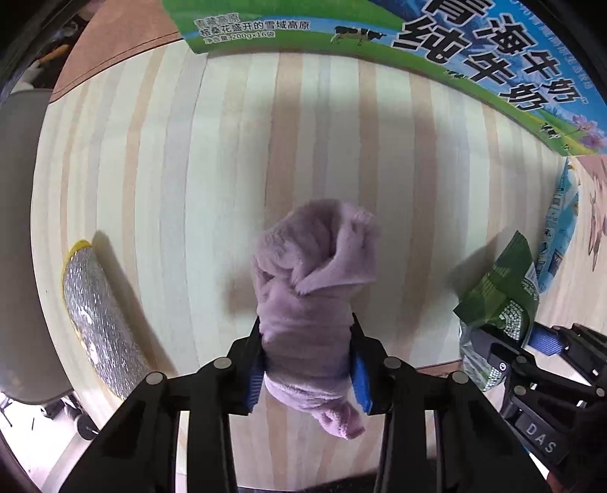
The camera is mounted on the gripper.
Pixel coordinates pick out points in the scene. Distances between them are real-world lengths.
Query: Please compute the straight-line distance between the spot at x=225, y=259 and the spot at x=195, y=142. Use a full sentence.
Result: The segment joining the spot at x=225, y=259 and the spot at x=195, y=142 has a length of 6.8 centimeters.
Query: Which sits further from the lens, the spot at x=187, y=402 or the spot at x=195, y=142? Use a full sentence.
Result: Between the spot at x=195, y=142 and the spot at x=187, y=402, the one lying at greater depth is the spot at x=195, y=142.
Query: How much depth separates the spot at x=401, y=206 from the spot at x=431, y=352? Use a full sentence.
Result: The depth of the spot at x=431, y=352 minus the depth of the spot at x=401, y=206 comes out to 2.5 centimeters.
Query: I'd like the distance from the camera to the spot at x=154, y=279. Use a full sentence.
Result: The distance between the lens and the spot at x=154, y=279 is 12.2 centimeters.
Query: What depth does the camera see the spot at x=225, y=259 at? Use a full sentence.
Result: The spot at x=225, y=259 lies at roughly 12.3 centimeters from the camera.
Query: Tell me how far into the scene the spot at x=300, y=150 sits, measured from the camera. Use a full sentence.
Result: From where the picture was taken, the spot at x=300, y=150 is about 11.3 centimeters away.
